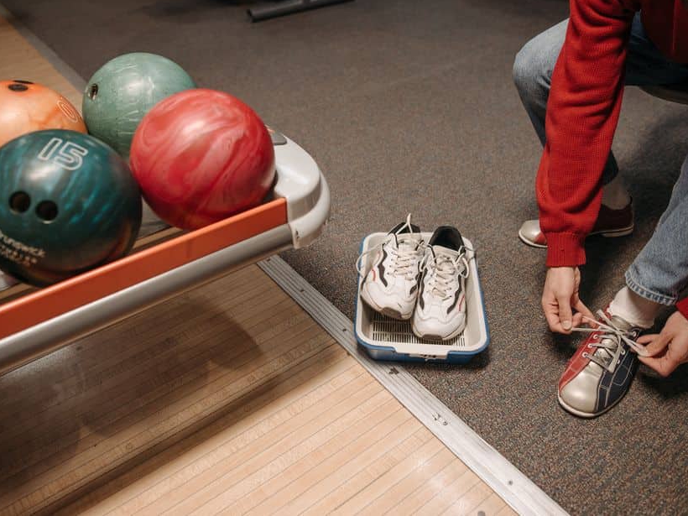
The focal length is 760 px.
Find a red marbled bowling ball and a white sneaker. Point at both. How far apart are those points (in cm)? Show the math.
Red marbled bowling ball: at (202, 158), depth: about 109.9 cm
White sneaker: at (442, 287), depth: about 140.1 cm
Offset across the image: about 44.0 cm
Depth offset = 140.1 - 109.9 = 30.2 cm
Total distance = sqrt(offset across the image^2 + depth offset^2) = sqrt(44.0^2 + 30.2^2) = 53.4 cm
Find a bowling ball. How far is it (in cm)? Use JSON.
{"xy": [54, 206], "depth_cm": 102.1}
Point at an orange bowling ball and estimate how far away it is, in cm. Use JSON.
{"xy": [2, 122], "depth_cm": 119.1}
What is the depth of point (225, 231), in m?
1.107
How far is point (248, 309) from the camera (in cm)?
151.8
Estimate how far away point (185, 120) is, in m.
1.116
